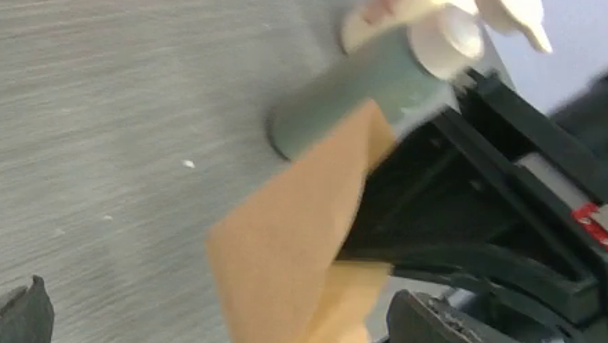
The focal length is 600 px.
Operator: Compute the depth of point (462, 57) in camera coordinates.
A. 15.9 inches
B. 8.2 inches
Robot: A. 15.9 inches
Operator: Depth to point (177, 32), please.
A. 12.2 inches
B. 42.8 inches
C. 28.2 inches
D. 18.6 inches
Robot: D. 18.6 inches
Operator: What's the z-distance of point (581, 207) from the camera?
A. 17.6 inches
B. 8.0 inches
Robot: B. 8.0 inches
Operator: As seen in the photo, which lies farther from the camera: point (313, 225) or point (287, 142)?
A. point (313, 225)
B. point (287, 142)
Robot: B. point (287, 142)
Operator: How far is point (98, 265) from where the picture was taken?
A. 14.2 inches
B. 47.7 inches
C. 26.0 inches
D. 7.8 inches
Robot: A. 14.2 inches
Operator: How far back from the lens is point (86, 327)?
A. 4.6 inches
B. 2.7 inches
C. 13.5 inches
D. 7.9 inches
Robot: C. 13.5 inches
